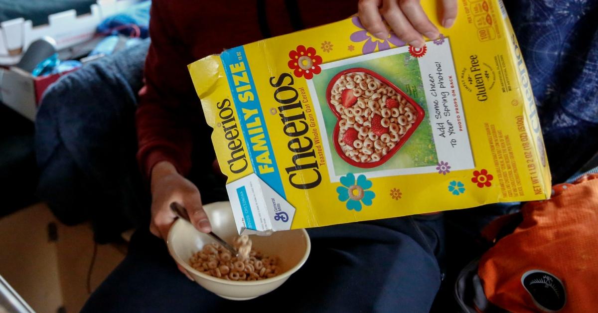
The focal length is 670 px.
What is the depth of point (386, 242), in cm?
77.7
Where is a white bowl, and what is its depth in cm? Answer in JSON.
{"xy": [227, 230], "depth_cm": 82.2}
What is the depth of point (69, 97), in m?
1.02
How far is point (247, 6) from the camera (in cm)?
79.5
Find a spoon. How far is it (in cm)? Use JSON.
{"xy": [186, 217], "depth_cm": 78.9}
